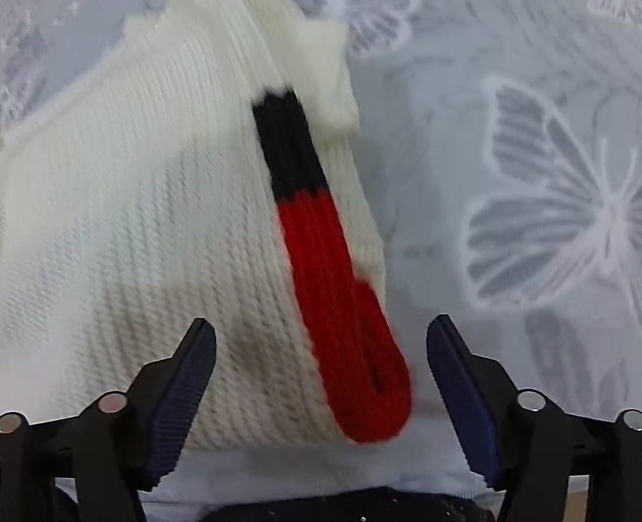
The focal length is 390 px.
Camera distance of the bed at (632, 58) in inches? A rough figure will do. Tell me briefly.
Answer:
Approximately 6 inches.
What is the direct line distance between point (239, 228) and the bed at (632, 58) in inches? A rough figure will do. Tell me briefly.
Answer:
Close to 9 inches.
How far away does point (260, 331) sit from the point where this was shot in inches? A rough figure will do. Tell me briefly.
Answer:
5 inches or so.
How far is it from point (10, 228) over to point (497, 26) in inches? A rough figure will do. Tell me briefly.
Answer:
Somewhere around 12 inches.
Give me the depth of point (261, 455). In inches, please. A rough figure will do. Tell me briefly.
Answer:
6 inches from the camera.
